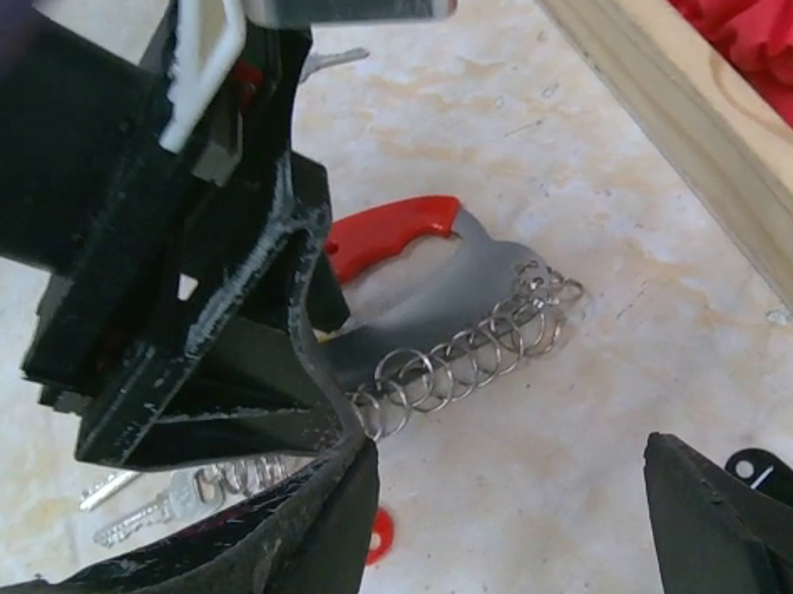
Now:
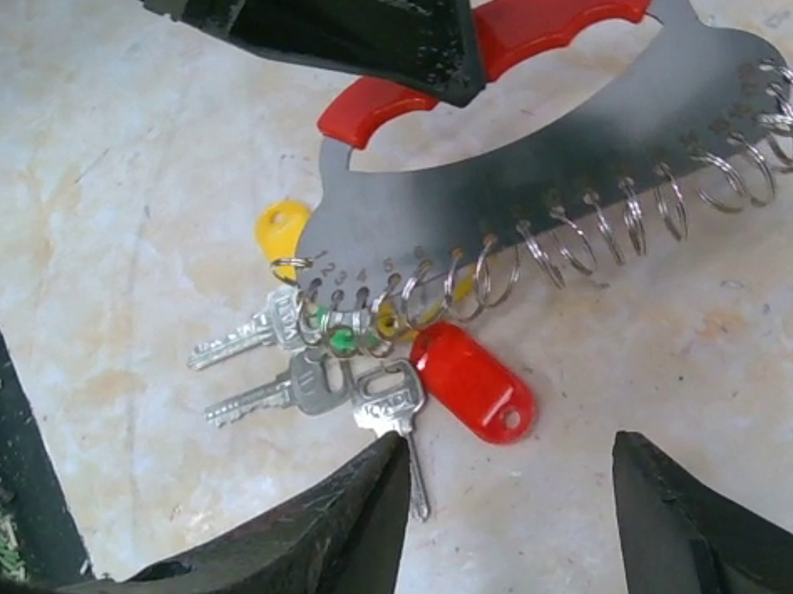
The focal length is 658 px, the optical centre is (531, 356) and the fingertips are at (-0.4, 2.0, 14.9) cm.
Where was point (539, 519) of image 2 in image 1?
[438, 524]
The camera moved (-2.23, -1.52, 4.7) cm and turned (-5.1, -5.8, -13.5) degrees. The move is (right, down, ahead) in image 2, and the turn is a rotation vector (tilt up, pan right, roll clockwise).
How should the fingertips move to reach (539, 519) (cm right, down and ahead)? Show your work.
In image 1: (438, 524)
Lens distortion: small
With the camera's turn undone = (438, 524) rotated by (5.1, 5.8, 13.5) degrees = (477, 444)
Parallax in y = 444 - 519 = -75 px
Pixels from centre = 444 - 356 = 88 px
Depth = (focal length * move down - pixels from centre * move ahead) / parallax = (658 * (-1.52) - 88 * 4.7) / (-75) = (-1000.16 - 413.6) / (-75) = -1413.76 / (-75) = 18.9 cm
Right of the camera = (x - centre x) * depth / focal length = (539 - 531) * 18.9 / 658 = 0.2 cm
Down from the camera = (y - centre y) * depth / focal length = (519 - 356) * 18.9 / 658 = 4.7 cm
From the fingertips = (right, down, depth) - fingertips = (0.2, 4.7, 18.9) - (-0.4, 2.0, 14.9) = (0.6, 2.7, 4.0) cm
Would closing now pinch that exact spot? no
